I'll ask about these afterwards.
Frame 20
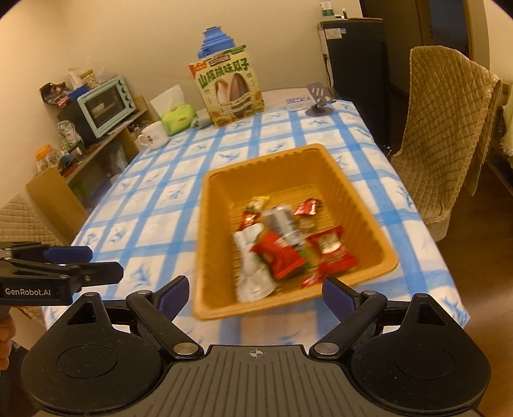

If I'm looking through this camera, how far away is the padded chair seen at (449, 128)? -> Roughly 21.9 inches from the viewpoint.
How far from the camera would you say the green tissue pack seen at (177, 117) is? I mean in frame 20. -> Somewhere near 32.9 inches.
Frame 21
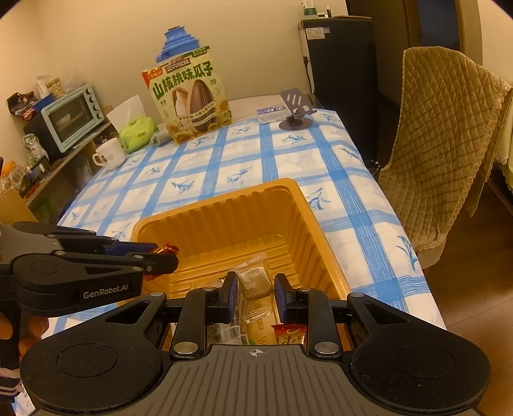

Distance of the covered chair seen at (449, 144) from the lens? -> 19.6 inches or so.
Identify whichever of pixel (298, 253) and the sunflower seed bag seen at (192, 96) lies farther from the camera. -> The sunflower seed bag seen at (192, 96) is more distant.
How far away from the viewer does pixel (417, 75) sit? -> It's 21.0 inches away.
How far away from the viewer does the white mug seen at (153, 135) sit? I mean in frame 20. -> Around 30.0 inches.
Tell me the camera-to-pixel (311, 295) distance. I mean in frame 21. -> Close to 3.6 inches.
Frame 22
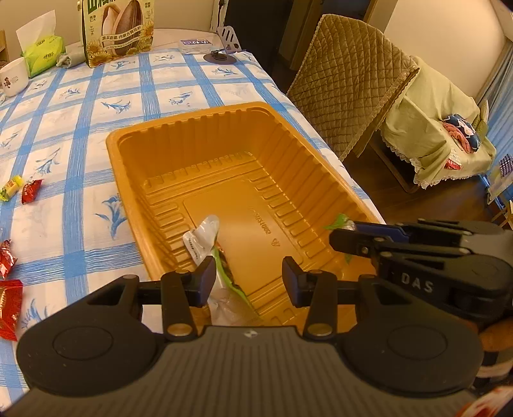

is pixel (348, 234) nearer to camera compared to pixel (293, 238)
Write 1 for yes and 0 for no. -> 1
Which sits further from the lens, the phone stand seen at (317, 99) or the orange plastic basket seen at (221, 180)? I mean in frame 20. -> The phone stand sits farther back.
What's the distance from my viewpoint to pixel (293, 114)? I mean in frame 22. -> Its depth is about 16.8 inches.
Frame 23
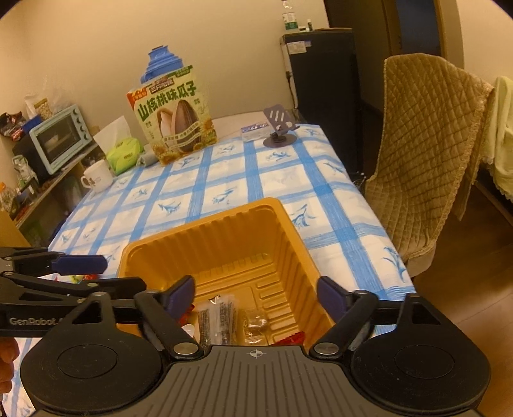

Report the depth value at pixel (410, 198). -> About 28.1 inches from the camera.
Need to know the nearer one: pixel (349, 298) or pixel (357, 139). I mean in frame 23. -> Pixel (349, 298) is closest.
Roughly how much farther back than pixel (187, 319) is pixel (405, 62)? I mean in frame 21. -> I'd say 19.1 inches.
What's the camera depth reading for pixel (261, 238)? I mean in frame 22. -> About 10.2 inches from the camera.
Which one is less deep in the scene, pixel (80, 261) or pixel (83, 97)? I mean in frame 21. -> Pixel (80, 261).
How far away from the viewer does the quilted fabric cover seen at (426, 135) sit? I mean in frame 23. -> 21.7 inches from the camera.
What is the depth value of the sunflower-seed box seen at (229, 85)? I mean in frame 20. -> 26.7 inches, roughly.
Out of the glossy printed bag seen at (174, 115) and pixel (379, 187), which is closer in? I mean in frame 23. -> It's the glossy printed bag seen at (174, 115).
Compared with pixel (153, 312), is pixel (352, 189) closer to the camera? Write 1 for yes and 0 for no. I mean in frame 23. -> 0
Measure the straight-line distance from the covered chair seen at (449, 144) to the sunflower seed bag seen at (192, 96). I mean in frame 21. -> It comes to 29.2 inches.
